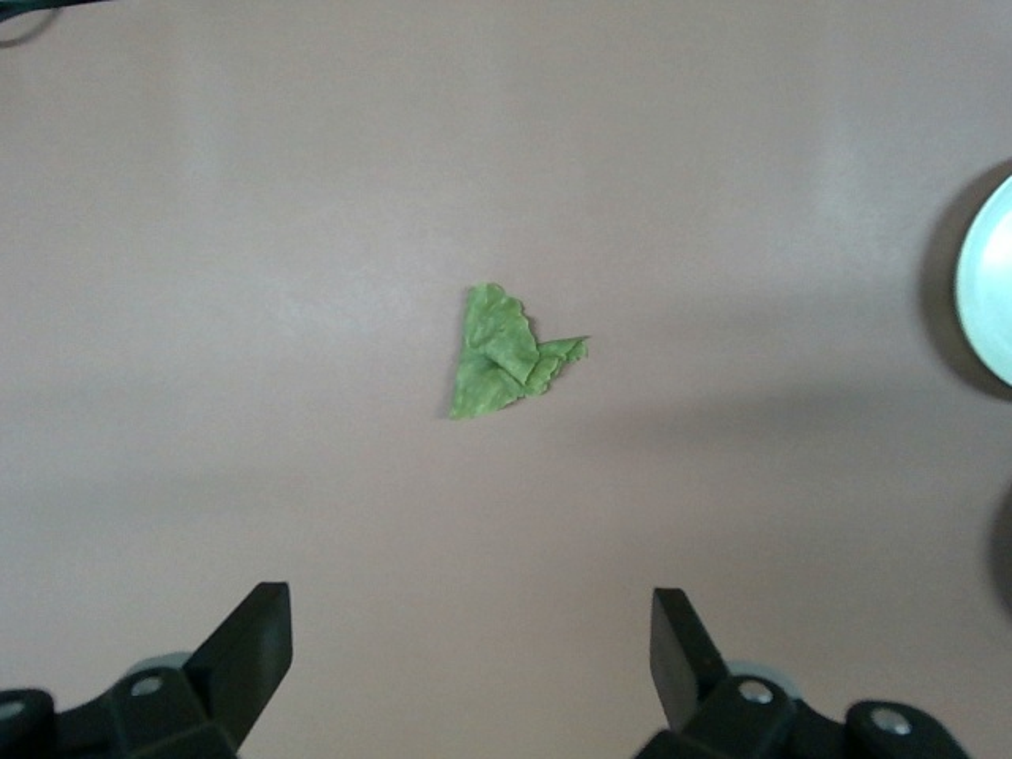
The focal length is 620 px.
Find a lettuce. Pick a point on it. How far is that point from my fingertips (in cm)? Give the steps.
Where the fingertips would meet: pixel (472, 618), depth ~ 16.4 cm
Lettuce: pixel (509, 356), depth ~ 49.0 cm
Forward = object depth - fingertip depth = 49.0 - 16.4 = 32.6 cm
Right of the fingertips ~ 1.0 cm
Down from the fingertips ~ -8.6 cm
Distance = sqrt(forward**2 + right**2 + down**2) = sqrt(32.6**2 + 1.0**2 + (-8.6)**2) = 33.7 cm
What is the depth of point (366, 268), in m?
0.507
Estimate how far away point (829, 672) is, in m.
0.514
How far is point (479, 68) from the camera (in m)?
0.481
